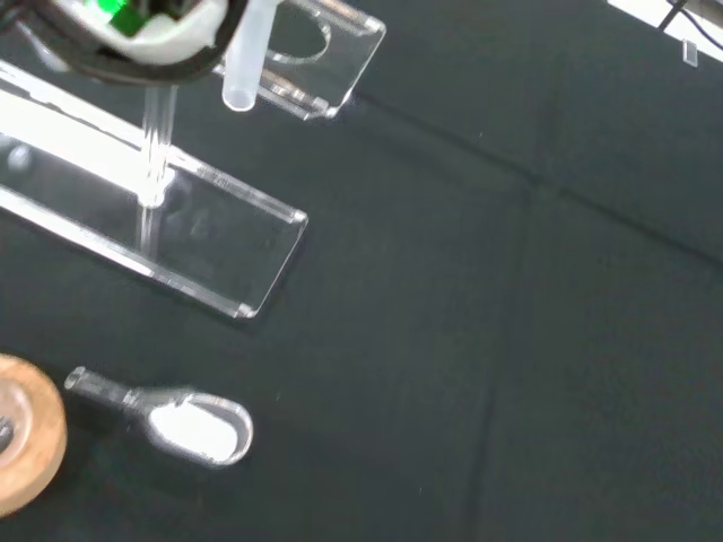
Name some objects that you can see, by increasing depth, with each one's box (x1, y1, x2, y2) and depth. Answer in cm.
1. round wooden object: [0, 355, 67, 517], 33.7 cm
2. clear glass tube: [138, 86, 178, 208], 39.1 cm
3. clear plastic spoon: [64, 367, 253, 467], 39.4 cm
4. clear acrylic tray: [0, 61, 307, 317], 46.4 cm
5. clear acrylic holder: [259, 0, 386, 120], 58.6 cm

